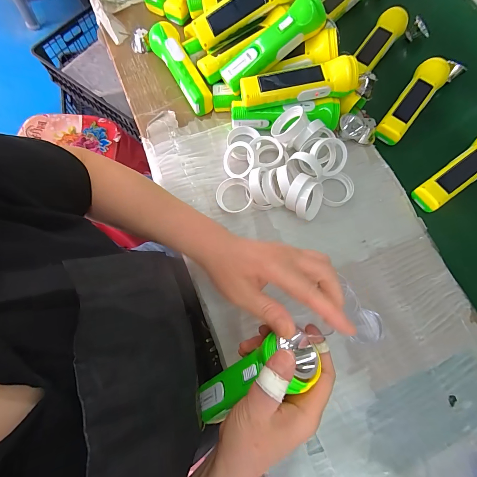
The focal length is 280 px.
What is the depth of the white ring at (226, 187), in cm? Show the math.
Edges: (215, 198), (252, 198)
True span ≈ 5.3 cm
Span in the image = 252 - 215 = 37 px
Distance = focal length · true span / span in the image = 280 · 5.3 / 37 = 40.1 cm
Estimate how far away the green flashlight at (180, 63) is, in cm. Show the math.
Edges: (155, 23), (205, 114)
True span ≈ 17.1 cm
Span in the image = √((205 - 155)² + (114 - 23)²) = 104 px
Distance = focal length · true span / span in the image = 280 · 17.1 / 104 = 46.0 cm
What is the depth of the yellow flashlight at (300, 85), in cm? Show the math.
Edges: (240, 100), (359, 72)
True span ≈ 17.2 cm
Span in the image = √((359 - 240)² + (100 - 72)²) = 122 px
Distance = focal length · true span / span in the image = 280 · 17.2 / 122 = 39.5 cm
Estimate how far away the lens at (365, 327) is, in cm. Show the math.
Edges: (365, 308), (365, 342)
True span ≈ 4.4 cm
Span in the image = 342 - 308 = 34 px
Distance = focal length · true span / span in the image = 280 · 4.4 / 34 = 36.2 cm
